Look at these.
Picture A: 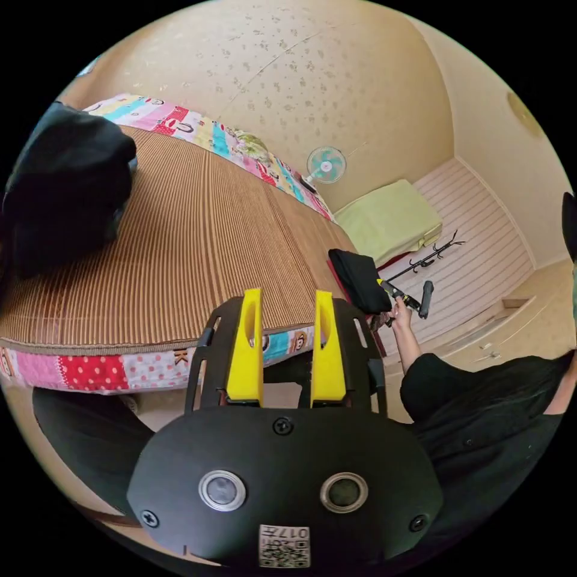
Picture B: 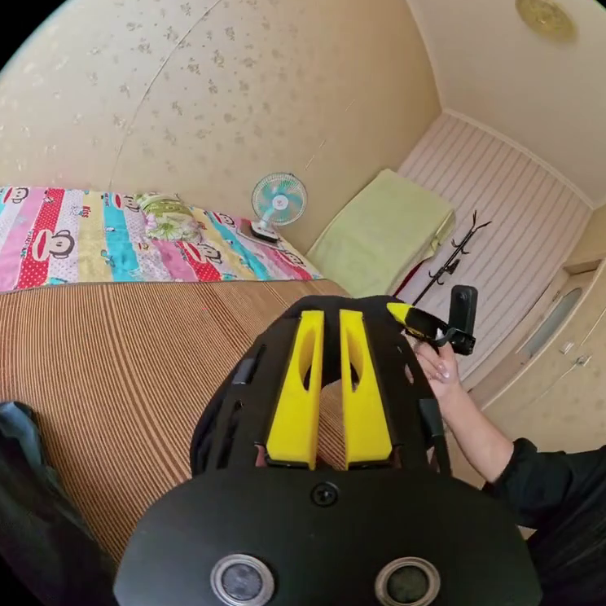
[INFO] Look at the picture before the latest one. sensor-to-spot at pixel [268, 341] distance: 35.4 centimeters
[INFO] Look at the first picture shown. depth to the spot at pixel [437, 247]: 168.6 centimeters
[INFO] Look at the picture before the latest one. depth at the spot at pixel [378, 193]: 182.0 centimeters
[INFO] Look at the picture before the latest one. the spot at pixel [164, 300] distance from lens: 23.8 centimeters
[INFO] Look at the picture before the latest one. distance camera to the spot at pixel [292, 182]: 110.8 centimeters
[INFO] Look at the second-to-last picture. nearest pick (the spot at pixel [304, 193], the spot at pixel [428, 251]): the spot at pixel [304, 193]
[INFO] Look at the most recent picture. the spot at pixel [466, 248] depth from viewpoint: 192.4 centimeters
